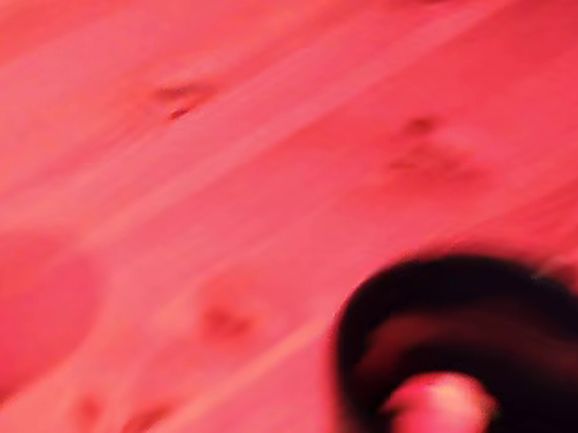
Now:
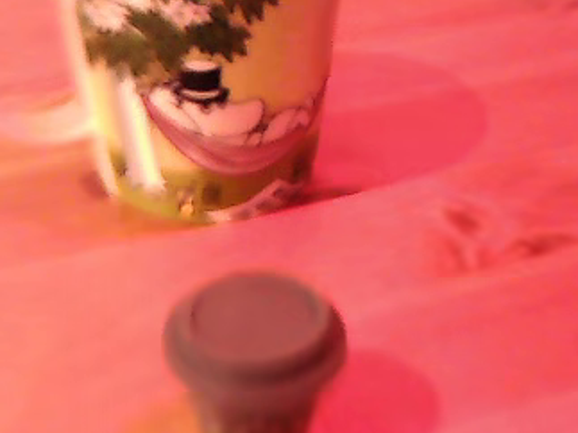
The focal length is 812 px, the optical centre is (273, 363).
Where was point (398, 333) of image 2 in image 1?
out of view
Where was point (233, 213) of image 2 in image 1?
out of view
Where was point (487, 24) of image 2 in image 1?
[101, 163]
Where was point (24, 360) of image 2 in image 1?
out of view
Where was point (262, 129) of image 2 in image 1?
out of view
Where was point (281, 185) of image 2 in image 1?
out of view
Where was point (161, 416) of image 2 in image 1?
out of view
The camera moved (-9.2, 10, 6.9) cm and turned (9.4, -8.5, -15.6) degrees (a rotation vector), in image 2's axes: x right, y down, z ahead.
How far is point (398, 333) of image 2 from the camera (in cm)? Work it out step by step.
Match in image 1: out of view, so can't triangulate
Depth by eye ≈ 21.3 cm
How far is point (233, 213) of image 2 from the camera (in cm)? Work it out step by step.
Match in image 1: out of view, so can't triangulate
Depth by eye ≈ 24.1 cm
